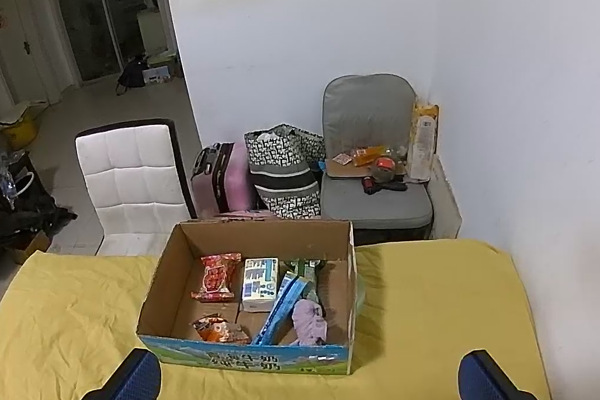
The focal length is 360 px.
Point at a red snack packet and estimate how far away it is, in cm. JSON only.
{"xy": [216, 278], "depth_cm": 75.4}
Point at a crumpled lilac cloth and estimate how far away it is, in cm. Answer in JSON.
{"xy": [309, 322], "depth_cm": 64.7}
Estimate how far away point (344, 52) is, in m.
1.366
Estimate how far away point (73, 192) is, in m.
2.616
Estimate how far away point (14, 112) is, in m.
3.394
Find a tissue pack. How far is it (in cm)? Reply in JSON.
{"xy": [260, 285], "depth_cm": 72.6}
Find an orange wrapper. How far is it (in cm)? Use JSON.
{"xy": [218, 330], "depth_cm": 68.1}
